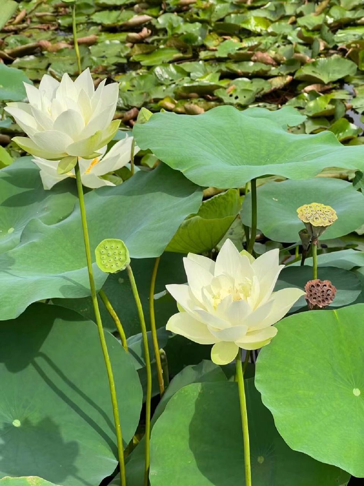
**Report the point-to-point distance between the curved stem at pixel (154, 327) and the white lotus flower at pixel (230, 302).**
about 1.2 ft

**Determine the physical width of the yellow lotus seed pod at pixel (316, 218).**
about 0.2 ft

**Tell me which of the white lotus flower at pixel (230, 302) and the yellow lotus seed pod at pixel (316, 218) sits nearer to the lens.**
the white lotus flower

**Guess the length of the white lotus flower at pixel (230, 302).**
about 0.7 ft

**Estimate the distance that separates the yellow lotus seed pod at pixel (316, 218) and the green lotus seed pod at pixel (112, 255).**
about 1.2 ft

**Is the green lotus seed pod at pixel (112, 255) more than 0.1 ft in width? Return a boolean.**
true

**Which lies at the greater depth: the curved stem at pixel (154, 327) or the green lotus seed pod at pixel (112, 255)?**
the curved stem

